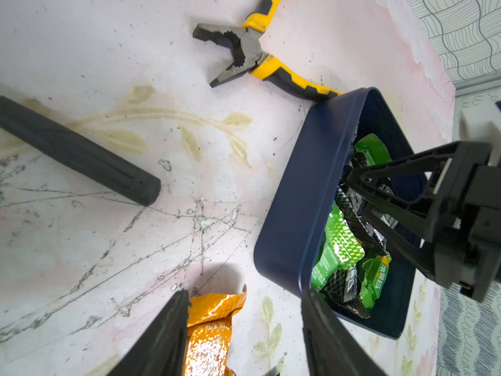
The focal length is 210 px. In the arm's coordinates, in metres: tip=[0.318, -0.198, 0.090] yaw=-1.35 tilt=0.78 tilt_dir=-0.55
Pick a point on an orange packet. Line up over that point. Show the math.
Orange packet: pixel (208, 325)
Spot straight below the gripper: (189, 261)
Offset right in the image ~ 0.009 m
Offset up in the image ~ -0.038 m
Image right, in the arm's axes = (cos(yaw), sin(yaw)) = (cos(-1.35), sin(-1.35)) = (0.219, -0.976)
Image up, in the arm's axes = (-sin(yaw), cos(yaw)) = (0.976, 0.219)
Move = offset right * image right + offset up * image up = 0.009 * (0.219, -0.976) + (-0.038) * (0.976, 0.219) = (-0.035, -0.017) m
New position = tip + move = (0.318, -0.198) + (-0.035, -0.017) = (0.283, -0.215) m
Length of the move = sqrt((-0.035)**2 + (-0.017)**2) = 0.039 m
Lined up already (within 0.02 m)? 0.039 >= 0.02, so no
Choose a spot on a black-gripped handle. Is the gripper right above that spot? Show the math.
Black-gripped handle: pixel (69, 147)
Spot straight below the gripper: (189, 261)
Offset right in the image ~ -0.069 m
Offset up in the image ~ 0.069 m
Image right, in the arm's axes = (cos(yaw), sin(yaw)) = (cos(-1.35), sin(-1.35)) = (0.219, -0.976)
Image up, in the arm's axes = (-sin(yaw), cos(yaw)) = (0.976, 0.219)
Move = offset right * image right + offset up * image up = -0.069 * (0.219, -0.976) + 0.069 * (0.976, 0.219) = (0.052, 0.082) m
New position = tip + move = (0.318, -0.198) + (0.052, 0.082) = (0.370, -0.116) m
Length of the move = sqrt(0.052**2 + 0.082**2) = 0.097 m
Lined up (within 0.02 m)? 0.097 >= 0.02, so no
